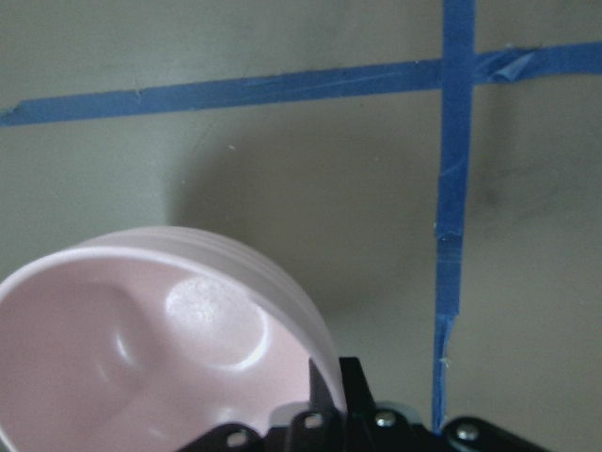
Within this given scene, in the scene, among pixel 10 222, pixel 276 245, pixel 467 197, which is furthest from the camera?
pixel 10 222

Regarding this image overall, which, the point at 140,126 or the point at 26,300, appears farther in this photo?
the point at 140,126

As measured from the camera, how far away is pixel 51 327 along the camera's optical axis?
154 millimetres

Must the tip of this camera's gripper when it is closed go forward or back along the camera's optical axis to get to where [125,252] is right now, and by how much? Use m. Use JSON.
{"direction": "back", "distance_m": 0.047}

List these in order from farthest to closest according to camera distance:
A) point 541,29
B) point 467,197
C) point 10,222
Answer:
point 10,222, point 467,197, point 541,29

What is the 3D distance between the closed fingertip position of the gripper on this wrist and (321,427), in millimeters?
52

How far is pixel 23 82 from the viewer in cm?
17.6

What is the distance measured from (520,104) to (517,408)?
0.468 ft

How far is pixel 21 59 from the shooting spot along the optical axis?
17.2cm

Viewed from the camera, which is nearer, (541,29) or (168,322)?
(541,29)

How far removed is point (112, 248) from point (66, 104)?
9.5 centimetres

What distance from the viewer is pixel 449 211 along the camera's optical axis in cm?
16.8

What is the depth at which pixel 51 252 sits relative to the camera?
0.708 feet

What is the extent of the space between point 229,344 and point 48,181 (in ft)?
0.359

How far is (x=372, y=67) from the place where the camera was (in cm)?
15.0

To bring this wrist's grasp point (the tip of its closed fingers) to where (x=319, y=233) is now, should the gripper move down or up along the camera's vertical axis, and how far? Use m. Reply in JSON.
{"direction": "up", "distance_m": 0.055}

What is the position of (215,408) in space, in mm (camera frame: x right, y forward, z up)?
(-36, 184, -76)

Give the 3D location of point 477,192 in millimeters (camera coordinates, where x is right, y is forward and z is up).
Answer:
(65, 163, 13)

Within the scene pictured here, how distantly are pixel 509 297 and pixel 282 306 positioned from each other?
0.364ft

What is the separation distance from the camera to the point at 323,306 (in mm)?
199

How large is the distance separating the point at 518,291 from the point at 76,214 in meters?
0.196

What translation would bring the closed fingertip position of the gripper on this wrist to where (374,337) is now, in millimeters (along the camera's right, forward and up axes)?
(21, 42, 7)

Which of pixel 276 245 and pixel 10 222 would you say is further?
pixel 10 222

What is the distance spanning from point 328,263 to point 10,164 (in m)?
0.149

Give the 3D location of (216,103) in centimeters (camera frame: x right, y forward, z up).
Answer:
(-3.2, 16.5, 4.7)

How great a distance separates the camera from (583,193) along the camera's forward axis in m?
0.156

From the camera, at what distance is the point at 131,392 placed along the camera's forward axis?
6.97 inches
